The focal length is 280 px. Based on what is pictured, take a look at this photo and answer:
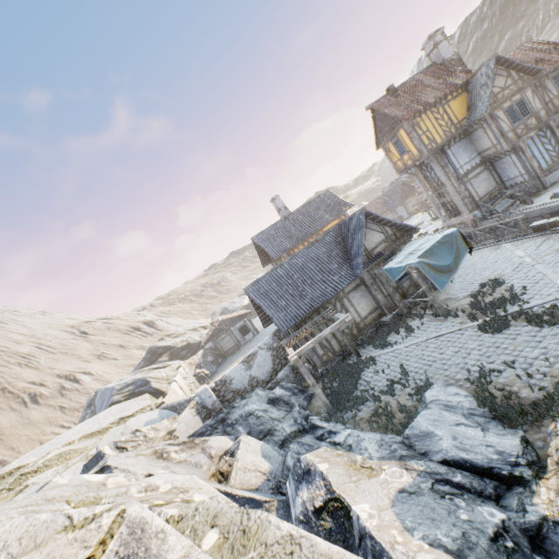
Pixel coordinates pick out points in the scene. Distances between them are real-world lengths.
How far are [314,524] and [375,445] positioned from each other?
2.65m

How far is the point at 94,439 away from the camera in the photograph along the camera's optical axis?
19.2 metres

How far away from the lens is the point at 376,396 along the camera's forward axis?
11.0m

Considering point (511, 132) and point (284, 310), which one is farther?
point (511, 132)

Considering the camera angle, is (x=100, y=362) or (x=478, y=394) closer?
(x=478, y=394)

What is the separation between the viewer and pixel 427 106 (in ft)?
68.6

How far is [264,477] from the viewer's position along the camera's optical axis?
8492 millimetres

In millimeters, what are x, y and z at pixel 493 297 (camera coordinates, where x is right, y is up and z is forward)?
(9408, -789, 12312)

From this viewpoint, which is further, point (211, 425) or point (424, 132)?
point (424, 132)

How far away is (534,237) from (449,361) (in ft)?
33.0

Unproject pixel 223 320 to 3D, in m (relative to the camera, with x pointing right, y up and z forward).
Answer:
(-7.43, -5.47, 36.88)

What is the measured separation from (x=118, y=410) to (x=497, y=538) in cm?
2696

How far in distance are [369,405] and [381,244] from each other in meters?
9.65

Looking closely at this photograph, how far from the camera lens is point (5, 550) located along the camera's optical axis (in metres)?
3.19

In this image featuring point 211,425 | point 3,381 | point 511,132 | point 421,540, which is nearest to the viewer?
point 421,540

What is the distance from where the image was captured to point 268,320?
19266 mm

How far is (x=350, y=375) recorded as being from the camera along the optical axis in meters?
13.2

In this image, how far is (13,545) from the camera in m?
3.24

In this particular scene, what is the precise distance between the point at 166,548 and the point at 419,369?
10241 millimetres

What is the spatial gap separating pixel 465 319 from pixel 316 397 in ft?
25.2

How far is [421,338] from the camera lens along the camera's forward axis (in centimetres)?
1280

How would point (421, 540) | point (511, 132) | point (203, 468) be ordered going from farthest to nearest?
point (511, 132)
point (203, 468)
point (421, 540)

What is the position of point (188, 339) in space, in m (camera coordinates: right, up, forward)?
(-15.55, -10.19, 47.62)
